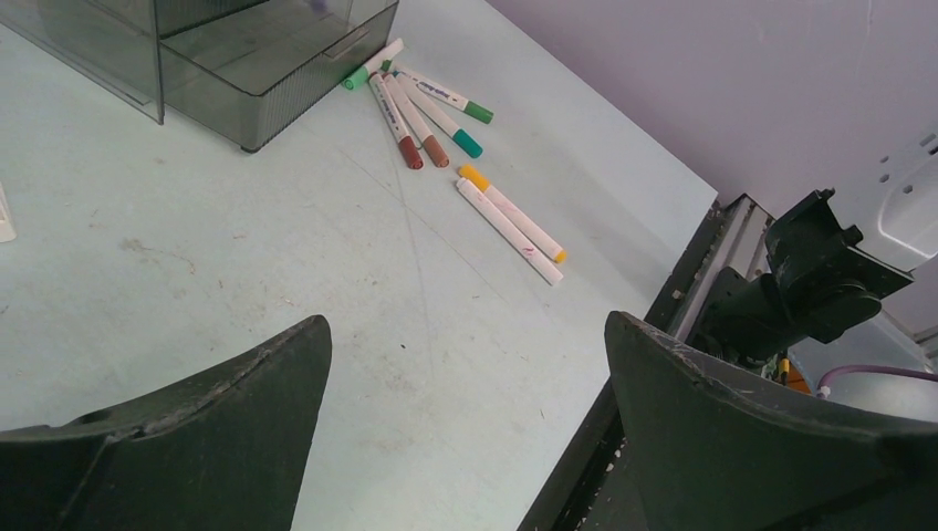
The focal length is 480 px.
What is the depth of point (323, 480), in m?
0.239
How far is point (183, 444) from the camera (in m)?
0.074
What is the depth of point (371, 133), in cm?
41.4
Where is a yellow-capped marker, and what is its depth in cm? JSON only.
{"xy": [549, 246], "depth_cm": 41.2}
